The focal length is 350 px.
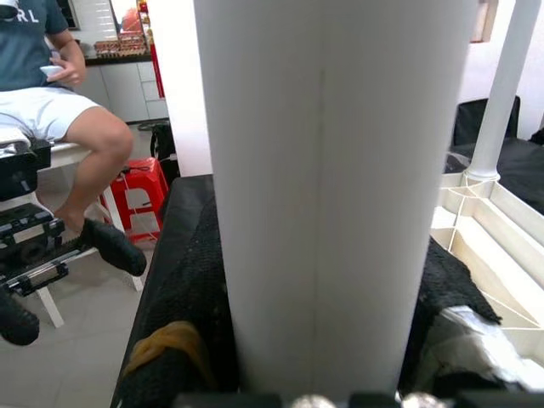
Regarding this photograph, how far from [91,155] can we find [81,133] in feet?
0.24

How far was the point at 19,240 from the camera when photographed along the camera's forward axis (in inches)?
9.98

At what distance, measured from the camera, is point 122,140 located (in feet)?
3.62

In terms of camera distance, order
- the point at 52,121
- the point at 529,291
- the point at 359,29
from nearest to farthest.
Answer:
the point at 359,29, the point at 529,291, the point at 52,121

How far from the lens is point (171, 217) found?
653 millimetres

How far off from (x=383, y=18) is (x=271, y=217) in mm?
34

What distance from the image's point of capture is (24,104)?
1.04m

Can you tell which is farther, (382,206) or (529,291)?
(529,291)

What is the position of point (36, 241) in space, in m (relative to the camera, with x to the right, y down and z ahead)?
(-0.178, 0.032, 0.260)

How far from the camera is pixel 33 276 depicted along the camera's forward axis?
0.27 meters

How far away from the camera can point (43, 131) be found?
1.05 m

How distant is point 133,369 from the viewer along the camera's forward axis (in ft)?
0.20

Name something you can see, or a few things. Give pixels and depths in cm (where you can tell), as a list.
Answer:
- red stool (140,182)
- person (50,93): 108.9 cm

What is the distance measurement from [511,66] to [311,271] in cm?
55.0

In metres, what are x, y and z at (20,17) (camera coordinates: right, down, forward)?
(-0.725, -0.528, 1.003)

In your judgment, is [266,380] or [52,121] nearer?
[266,380]

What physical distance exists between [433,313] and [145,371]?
2.04 inches

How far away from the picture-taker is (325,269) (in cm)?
6.0
